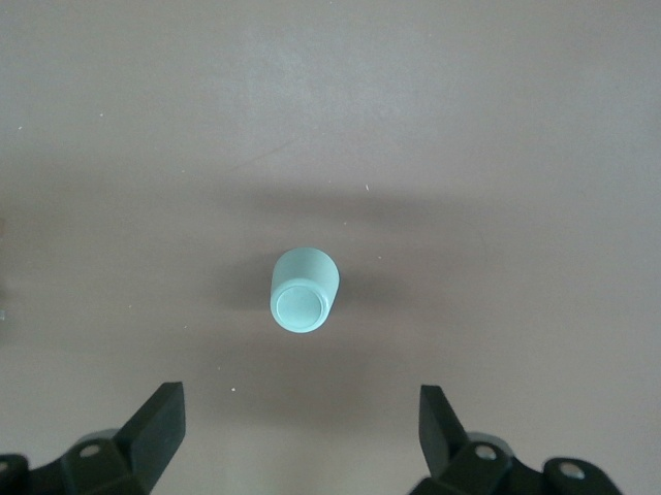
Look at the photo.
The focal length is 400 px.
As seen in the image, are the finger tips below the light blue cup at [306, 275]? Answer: Yes.
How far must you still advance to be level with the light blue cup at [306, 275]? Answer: 8.7 inches.
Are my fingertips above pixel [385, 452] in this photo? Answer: Yes.
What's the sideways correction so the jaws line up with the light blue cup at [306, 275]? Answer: 0.5 inches to the left.
